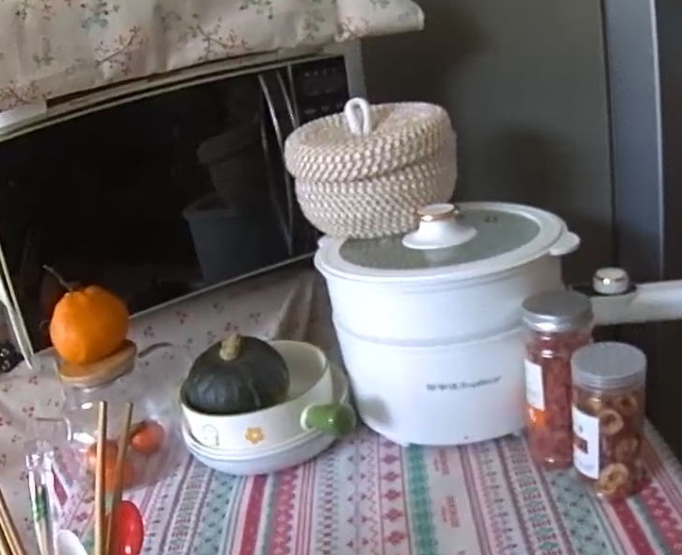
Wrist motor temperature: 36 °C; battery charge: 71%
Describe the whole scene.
A white electric pot with a glass lid stands on a patterned cloth, with a lidded woven basket behind it and two jars of reddish food beside it. To the left are a dark green squash in a white dish and an orange fruit on top of a glass jar. A microwave with a floral cover is in the background.
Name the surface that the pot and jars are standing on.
A striped, patterned cloth
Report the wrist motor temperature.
36 °C
In terms of depth, which comes first from the camera: point (514, 200) or point (105, 5)?
Point (105, 5).
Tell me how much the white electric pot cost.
I can't tell its price from the photo.
How far is the point at (654, 67) from where the picture was taken? Give it in cm.
66.4 centimetres.
What's the distance to point (211, 394) from the camera position? Give it in cm.
64.9 centimetres.
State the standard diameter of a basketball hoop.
18 inches (about 46 cm)
Camera-to-point (322, 457) range? Give it in cm.
66.9 centimetres.
